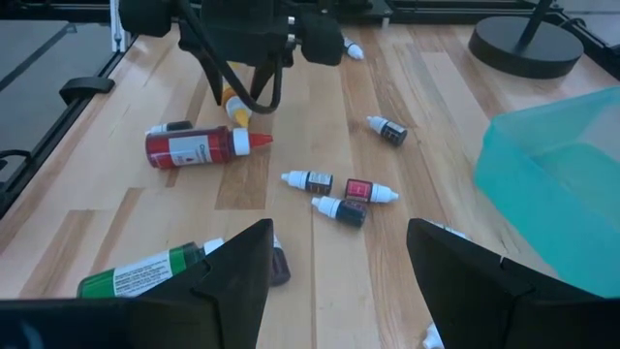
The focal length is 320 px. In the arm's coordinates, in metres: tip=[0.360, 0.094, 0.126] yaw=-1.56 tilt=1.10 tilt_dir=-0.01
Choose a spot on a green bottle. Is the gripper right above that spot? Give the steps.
Green bottle: at (123, 281)
Going straight down, the gripper lands at: (317, 343)
Gap right in the image ≈ -0.131 m
Gap up in the image ≈ 0.028 m
Image right, in the arm's axes = (cos(yaw), sin(yaw)) = (cos(-1.56), sin(-1.56)) = (0.011, -1.000)
Image up, in the arm's axes = (-sin(yaw), cos(yaw)) = (1.000, 0.011)
Move = gap right * image right + gap up * image up = -0.131 * (0.011, -1.000) + 0.028 * (1.000, 0.011) = (0.027, 0.131) m
Goal = tip + move = (0.360, 0.094) + (0.027, 0.131) = (0.387, 0.225) m
Distance to move = sqrt(0.027^2 + 0.131^2) = 0.134 m
Lined up (within 0.02 m)? 0.134 >= 0.02, so no
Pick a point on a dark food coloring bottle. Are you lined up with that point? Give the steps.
Dark food coloring bottle: at (388, 129)
Going straight down, the gripper lands at: (317, 343)
Gap right in the image ≈ 0.079 m
Gap up in the image ≈ 0.210 m
Image right, in the arm's axes = (cos(yaw), sin(yaw)) = (cos(-1.56), sin(-1.56)) = (0.011, -1.000)
Image up, in the arm's axes = (-sin(yaw), cos(yaw)) = (1.000, 0.011)
Move = gap right * image right + gap up * image up = 0.079 * (0.011, -1.000) + 0.210 * (1.000, 0.011) = (0.211, -0.077) m
Goal = tip + move = (0.360, 0.094) + (0.211, -0.077) = (0.571, 0.017) m
Distance to move = sqrt(0.211^2 + (-0.077)^2) = 0.225 m
Lined up (within 0.02 m)? 0.225 >= 0.02, so no
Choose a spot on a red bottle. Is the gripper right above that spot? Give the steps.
Red bottle: at (186, 146)
Going straight down, the gripper lands at: (317, 343)
Gap right in the image ≈ -0.125 m
Gap up in the image ≈ 0.163 m
Image right, in the arm's axes = (cos(yaw), sin(yaw)) = (cos(-1.56), sin(-1.56)) = (0.011, -1.000)
Image up, in the arm's axes = (-sin(yaw), cos(yaw)) = (1.000, 0.011)
Move = gap right * image right + gap up * image up = -0.125 * (0.011, -1.000) + 0.163 * (1.000, 0.011) = (0.162, 0.127) m
Goal = tip + move = (0.360, 0.094) + (0.162, 0.127) = (0.522, 0.221) m
Distance to move = sqrt(0.162^2 + 0.127^2) = 0.206 m
Lined up (within 0.02 m)? 0.206 >= 0.02, so no
